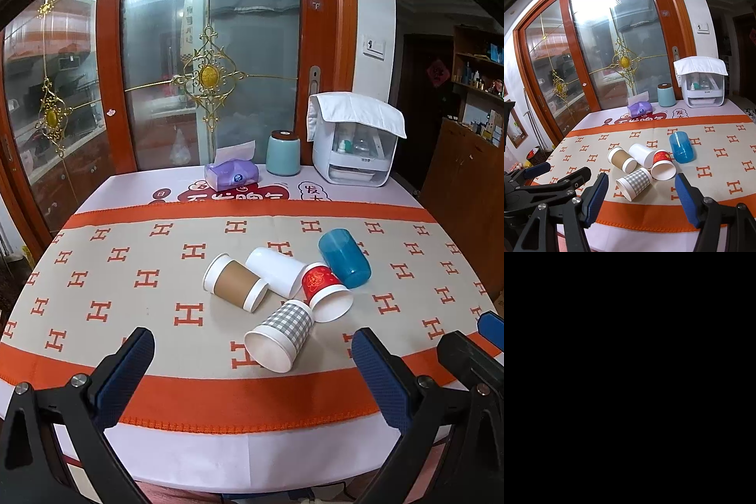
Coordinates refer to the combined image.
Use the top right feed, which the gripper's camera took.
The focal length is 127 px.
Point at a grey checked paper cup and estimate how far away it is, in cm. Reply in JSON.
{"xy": [636, 183], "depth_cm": 31.3}
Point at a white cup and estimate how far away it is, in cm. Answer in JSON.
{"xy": [642, 154], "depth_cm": 39.8}
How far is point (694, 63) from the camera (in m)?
0.524
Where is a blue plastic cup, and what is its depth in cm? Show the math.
Pixel: (681, 147)
Edge pixels: (671, 151), (690, 143)
Apparent size = sqrt((690 - 671)**2 + (151 - 143)**2) = 21 px
Actual size ~ 6.6 cm
Depth = focal length * actual size / apparent size = 127 * 6.6 / 21 = 39.9 cm
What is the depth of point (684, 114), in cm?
64.7
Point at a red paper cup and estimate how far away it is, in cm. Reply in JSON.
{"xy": [663, 167], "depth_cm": 35.0}
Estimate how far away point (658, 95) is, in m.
0.741
